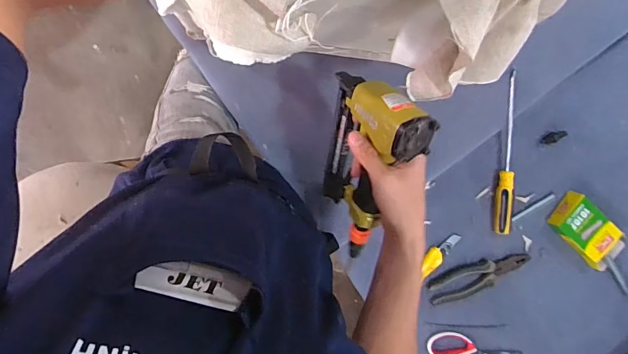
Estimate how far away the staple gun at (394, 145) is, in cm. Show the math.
Edge pixels: (355, 75), (355, 257)
Real span parallel to the image plane ≈ 22.3 cm
Apparent span = 257 - 75 = 182 px
Focal length ≈ 410 px
Depth = focal length * real span / apparent span = 410 * 22.3 / 182 = 50.2 cm
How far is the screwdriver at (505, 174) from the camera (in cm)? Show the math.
Edge pixels: (516, 70), (500, 235)
Real span parallel to the image plane ≈ 29.7 cm
Apparent span = sqrt((516 - 500)^2 + (235 - 70)^2) = 166 px
Depth = focal length * real span / apparent span = 410 * 29.7 / 166 = 73.4 cm
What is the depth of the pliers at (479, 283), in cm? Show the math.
Edge pixels: (430, 297), (529, 260)
Real span parallel to the image plane ≈ 20.1 cm
Apparent span = sqrt((529 - 430)^2 + (297 - 260)^2) = 106 px
Depth = focal length * real span / apparent span = 410 * 20.1 / 106 = 77.7 cm
